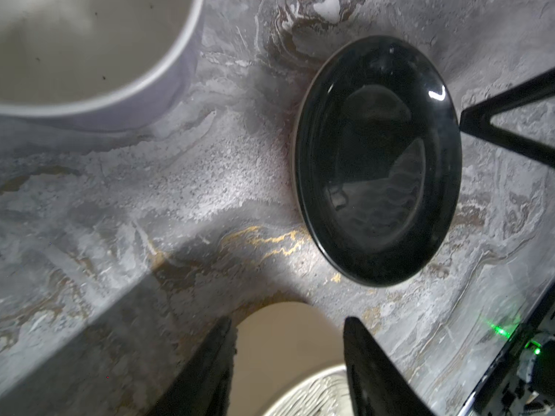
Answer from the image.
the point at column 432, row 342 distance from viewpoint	25.3 cm
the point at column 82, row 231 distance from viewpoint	14.2 cm
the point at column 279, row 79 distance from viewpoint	16.1 cm
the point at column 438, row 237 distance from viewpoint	19.8 cm
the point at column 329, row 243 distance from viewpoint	16.6 cm
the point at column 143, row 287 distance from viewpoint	15.7 cm
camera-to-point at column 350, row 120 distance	17.0 cm
